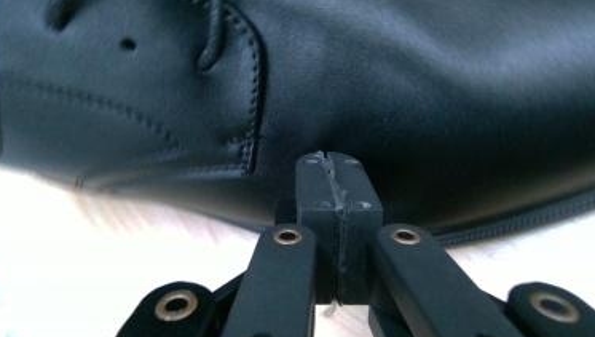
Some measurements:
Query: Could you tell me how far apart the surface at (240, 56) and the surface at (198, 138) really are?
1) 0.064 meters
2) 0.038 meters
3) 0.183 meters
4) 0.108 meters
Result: 2)
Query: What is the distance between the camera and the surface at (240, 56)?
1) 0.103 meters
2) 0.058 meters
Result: 1)
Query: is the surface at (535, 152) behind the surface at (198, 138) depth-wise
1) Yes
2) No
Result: 2)
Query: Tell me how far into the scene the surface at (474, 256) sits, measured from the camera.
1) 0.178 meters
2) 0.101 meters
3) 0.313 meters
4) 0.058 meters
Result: 2)
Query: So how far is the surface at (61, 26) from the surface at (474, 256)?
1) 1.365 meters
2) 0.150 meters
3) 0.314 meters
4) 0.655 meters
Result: 2)
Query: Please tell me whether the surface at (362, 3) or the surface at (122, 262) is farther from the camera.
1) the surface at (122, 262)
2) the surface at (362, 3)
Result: 1)
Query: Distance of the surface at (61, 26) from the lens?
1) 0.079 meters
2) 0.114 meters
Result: 2)
